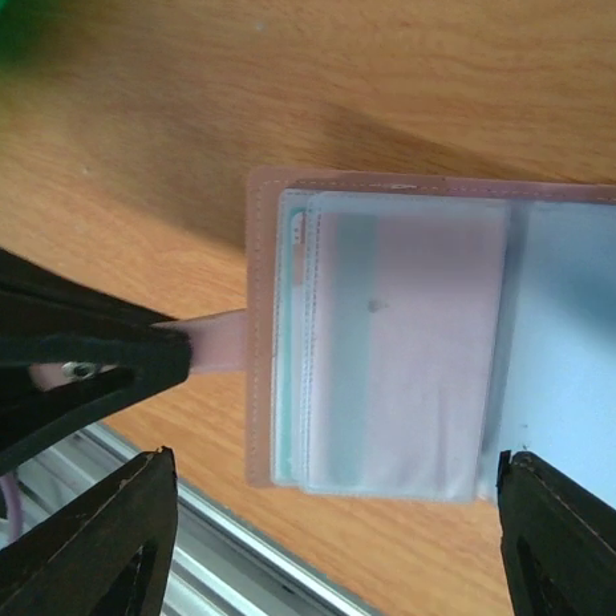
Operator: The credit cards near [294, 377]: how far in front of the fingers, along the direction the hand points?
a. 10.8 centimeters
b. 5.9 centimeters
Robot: b
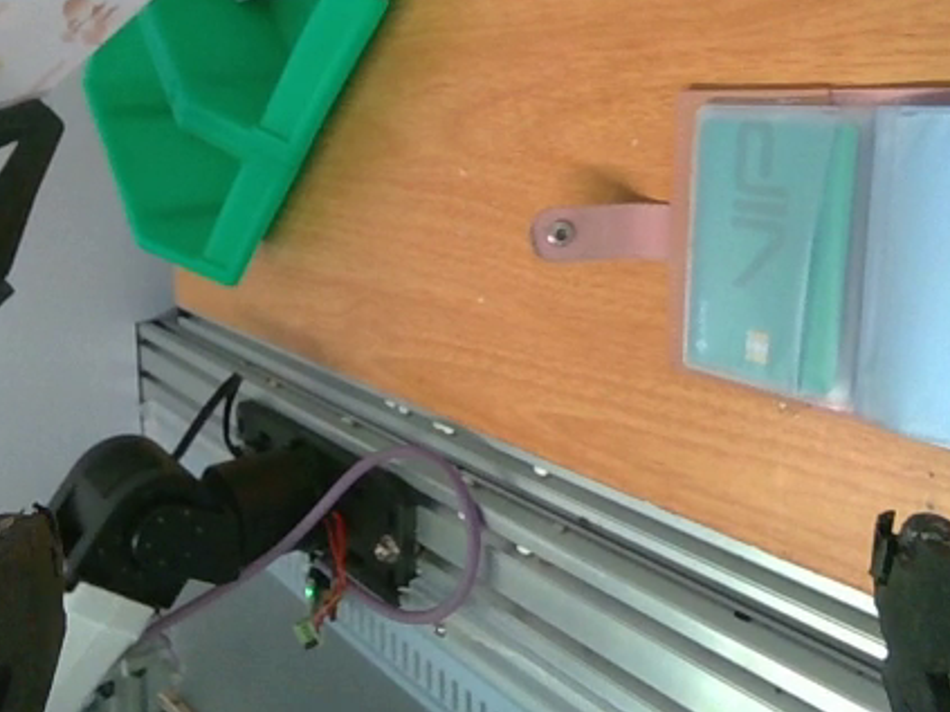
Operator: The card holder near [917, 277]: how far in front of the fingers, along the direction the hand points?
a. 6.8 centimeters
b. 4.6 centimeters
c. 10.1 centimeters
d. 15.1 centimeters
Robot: d
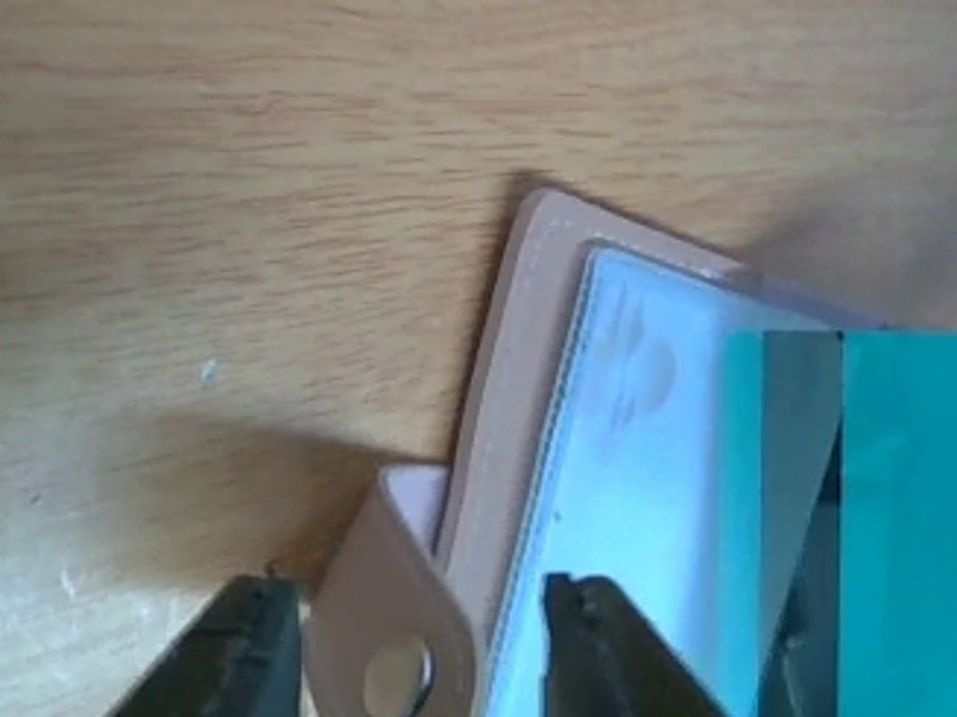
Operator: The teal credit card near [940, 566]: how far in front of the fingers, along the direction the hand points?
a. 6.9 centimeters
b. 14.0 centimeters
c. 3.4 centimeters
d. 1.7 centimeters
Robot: a
